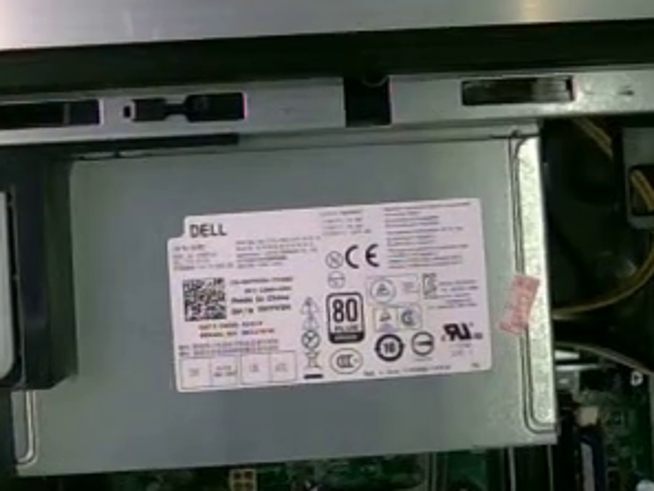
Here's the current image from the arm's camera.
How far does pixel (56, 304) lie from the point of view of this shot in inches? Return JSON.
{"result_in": 7.9}

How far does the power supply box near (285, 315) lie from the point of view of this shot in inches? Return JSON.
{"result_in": 8.4}

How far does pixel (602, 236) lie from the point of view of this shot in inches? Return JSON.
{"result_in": 15.0}

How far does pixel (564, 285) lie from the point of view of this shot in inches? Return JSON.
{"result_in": 14.9}

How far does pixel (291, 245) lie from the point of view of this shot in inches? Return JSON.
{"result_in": 8.4}

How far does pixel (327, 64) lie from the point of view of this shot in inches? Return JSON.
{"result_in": 7.9}

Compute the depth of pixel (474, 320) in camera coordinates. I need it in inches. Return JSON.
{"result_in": 8.7}

